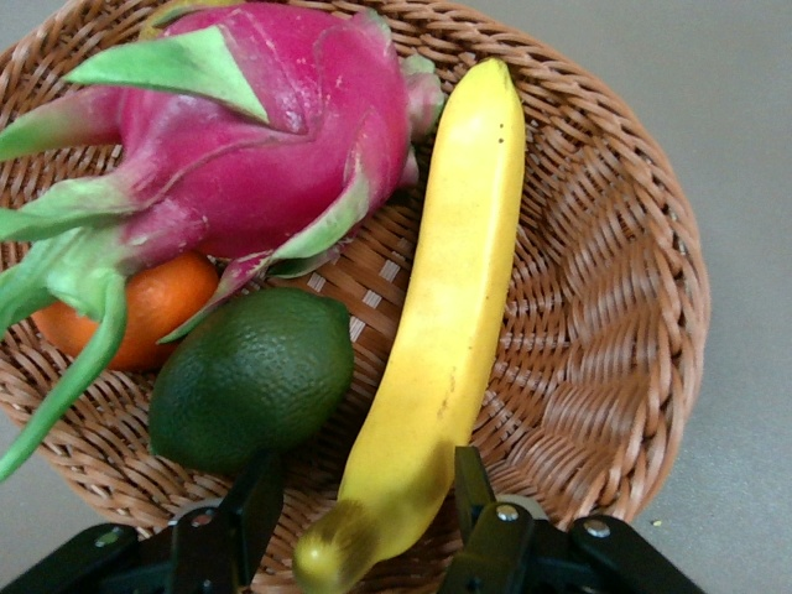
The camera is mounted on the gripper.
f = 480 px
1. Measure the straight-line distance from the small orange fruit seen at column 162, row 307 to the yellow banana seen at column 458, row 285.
4.4 inches
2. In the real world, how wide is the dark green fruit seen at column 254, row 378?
3.1 inches
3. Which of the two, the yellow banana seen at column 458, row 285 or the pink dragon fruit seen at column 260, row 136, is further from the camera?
The yellow banana
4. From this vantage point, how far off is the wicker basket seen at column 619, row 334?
6.8 inches
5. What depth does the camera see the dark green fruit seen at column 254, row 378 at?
6.5 inches
